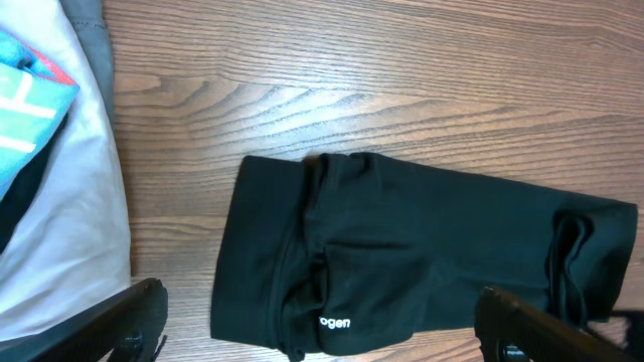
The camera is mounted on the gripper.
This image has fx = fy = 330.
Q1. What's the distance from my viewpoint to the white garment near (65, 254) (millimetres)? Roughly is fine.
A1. 225 millimetres

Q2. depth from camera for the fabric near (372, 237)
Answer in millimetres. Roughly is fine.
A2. 336 millimetres

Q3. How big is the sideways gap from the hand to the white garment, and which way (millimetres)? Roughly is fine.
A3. left: 178 millimetres

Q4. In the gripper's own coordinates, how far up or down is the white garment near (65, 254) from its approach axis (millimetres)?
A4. down: 72 millimetres

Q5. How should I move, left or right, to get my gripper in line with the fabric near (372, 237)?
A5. right

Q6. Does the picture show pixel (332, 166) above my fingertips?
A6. yes

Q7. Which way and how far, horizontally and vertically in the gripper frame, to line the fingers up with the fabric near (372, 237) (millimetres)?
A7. right: 51 millimetres, then down: 127 millimetres

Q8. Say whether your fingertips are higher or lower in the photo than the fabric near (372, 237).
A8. lower

